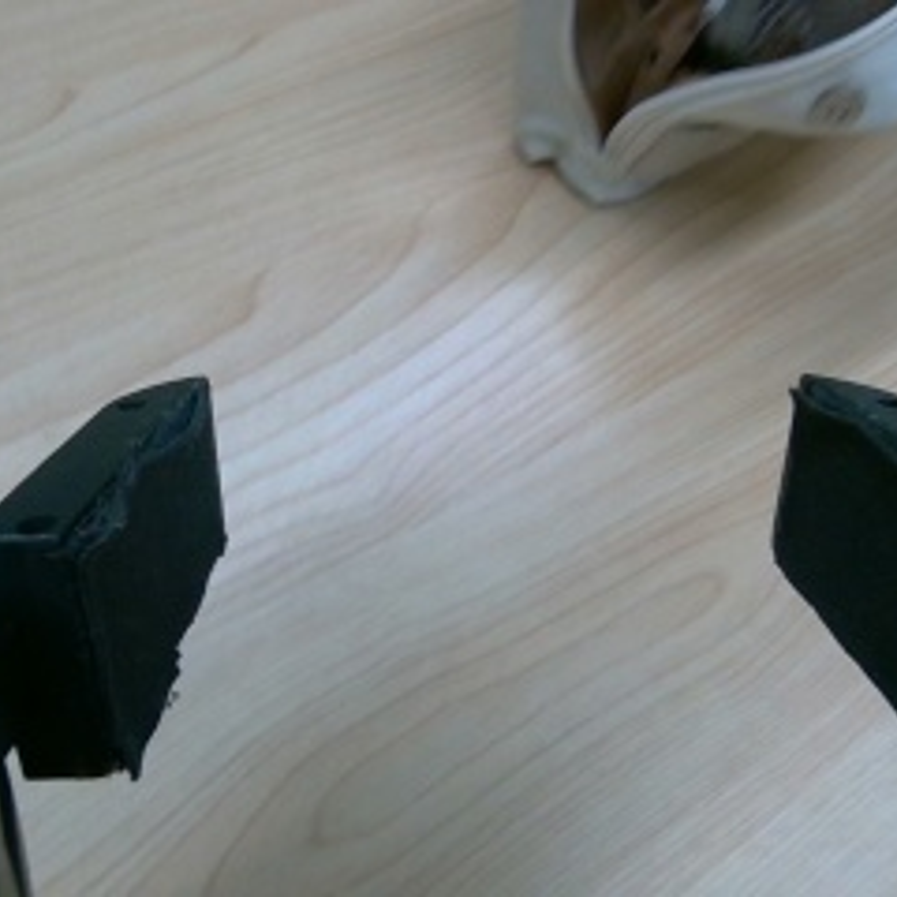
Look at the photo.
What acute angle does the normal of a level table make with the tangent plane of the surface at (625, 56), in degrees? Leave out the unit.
15
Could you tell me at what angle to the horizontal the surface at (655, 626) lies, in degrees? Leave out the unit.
0
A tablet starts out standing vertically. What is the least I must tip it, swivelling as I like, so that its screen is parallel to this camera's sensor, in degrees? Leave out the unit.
59
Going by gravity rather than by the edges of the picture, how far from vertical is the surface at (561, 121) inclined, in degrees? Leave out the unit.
6
